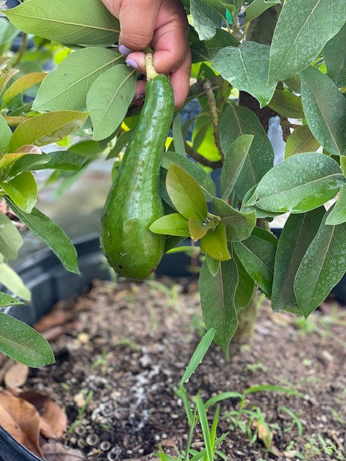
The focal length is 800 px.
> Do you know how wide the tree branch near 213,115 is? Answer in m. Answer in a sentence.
I'd put it at 0.01 m.
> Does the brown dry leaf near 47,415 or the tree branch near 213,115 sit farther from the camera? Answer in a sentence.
That's the brown dry leaf.
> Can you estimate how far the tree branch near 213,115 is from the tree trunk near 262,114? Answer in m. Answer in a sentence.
My estimate is 0.11 m.
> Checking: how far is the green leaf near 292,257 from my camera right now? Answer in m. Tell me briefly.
Approximately 1.13 m.
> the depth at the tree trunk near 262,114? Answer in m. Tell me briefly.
1.28 m or so.
